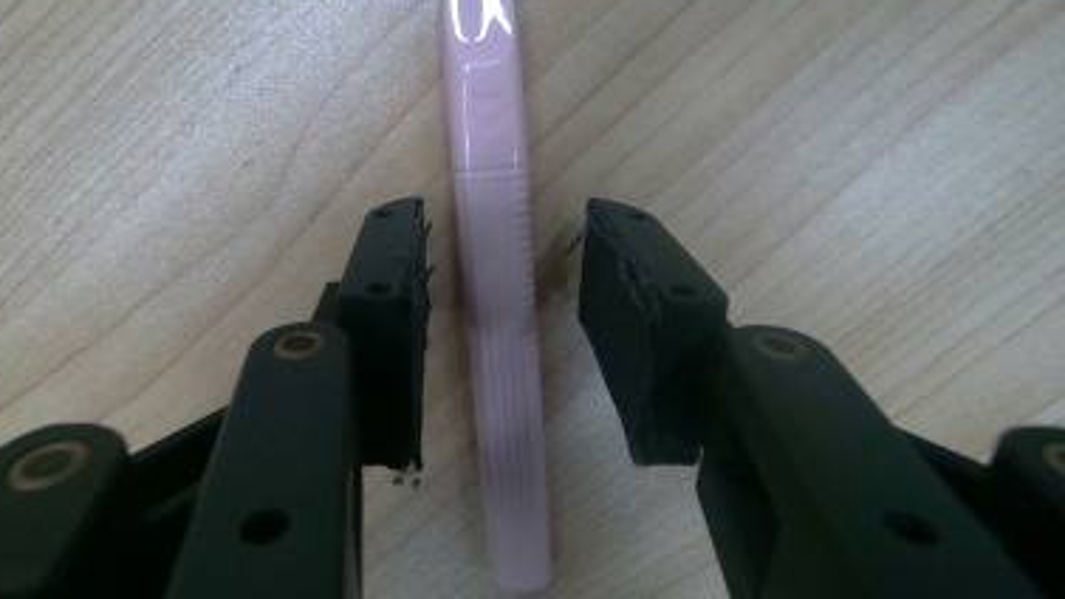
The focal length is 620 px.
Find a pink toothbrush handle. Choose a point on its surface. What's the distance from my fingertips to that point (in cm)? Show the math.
Where the fingertips would meet: at (493, 233), depth: about 10.8 cm
Pink toothbrush handle: at (490, 247), depth: about 10.7 cm
Ahead = object depth - fingertip depth = 10.7 - 10.8 = -0.1 cm
Right of the fingertips: about -0.1 cm
Down from the fingertips: about 0.2 cm
Straight-line distance = sqrt(ahead^2 + right^2 + down^2) = sqrt((-0.1)^2 + (-0.1)^2 + 0.2^2) = 0.2 cm
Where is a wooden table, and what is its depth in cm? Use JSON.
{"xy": [122, 103], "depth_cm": 10.4}
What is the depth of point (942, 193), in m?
0.114
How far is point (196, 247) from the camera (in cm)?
11.0
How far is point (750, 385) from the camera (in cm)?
6.5
